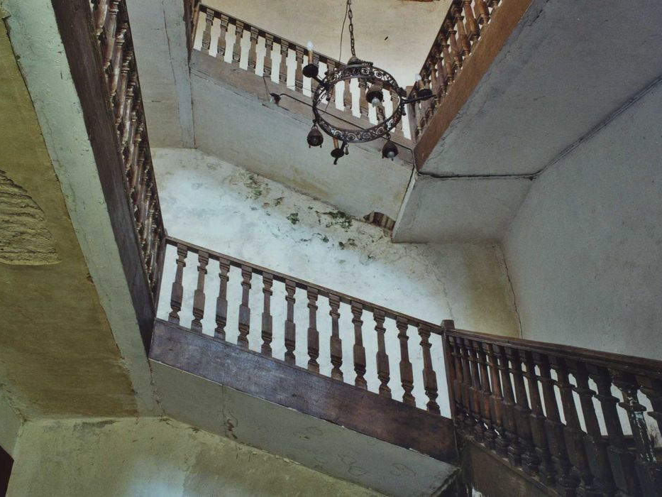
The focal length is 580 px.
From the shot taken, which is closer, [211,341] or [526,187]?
[211,341]

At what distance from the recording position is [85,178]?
8.57ft

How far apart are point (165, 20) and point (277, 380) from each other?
11.4ft

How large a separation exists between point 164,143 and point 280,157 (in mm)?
1386

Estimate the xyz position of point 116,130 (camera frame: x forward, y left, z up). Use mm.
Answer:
(2819, 1048, 574)

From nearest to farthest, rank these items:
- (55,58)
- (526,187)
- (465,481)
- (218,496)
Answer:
(55,58)
(465,481)
(218,496)
(526,187)

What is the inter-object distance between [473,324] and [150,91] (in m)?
3.98

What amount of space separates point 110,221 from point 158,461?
2.48 metres

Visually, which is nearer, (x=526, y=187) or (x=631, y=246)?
(x=631, y=246)

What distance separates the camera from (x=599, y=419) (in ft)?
14.2

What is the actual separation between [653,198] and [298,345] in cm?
306

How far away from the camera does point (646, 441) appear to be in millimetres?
1974

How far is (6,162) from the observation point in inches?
98.1

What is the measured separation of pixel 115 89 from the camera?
276 cm

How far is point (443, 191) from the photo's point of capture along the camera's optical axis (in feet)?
17.7

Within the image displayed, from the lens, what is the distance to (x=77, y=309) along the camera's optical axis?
11.3ft

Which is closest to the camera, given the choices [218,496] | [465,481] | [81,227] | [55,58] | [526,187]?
[55,58]

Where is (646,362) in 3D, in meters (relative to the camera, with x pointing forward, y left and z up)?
(1.90, -1.04, -0.37)

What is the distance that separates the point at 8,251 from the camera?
300cm

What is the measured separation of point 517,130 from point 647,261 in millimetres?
1396

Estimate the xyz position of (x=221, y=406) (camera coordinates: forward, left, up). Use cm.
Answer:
(413, 79, -113)

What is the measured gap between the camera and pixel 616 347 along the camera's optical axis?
13.4 ft

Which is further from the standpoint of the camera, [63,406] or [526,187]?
[526,187]
